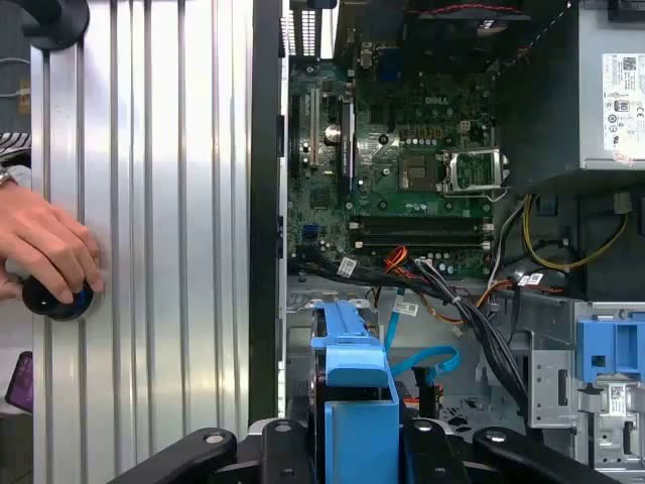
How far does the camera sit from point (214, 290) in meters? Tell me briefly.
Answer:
About 0.467 m.
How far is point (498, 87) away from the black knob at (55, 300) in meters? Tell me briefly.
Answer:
About 0.537 m.
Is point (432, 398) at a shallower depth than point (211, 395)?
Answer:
yes
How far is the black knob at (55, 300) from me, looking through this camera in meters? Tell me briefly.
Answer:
Roughly 0.411 m from the viewpoint.
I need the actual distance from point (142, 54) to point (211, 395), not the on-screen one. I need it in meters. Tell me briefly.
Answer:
roughly 0.408 m
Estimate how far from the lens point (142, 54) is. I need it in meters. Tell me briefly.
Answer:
The depth is 0.467 m.
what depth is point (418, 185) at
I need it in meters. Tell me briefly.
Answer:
Its depth is about 0.452 m.
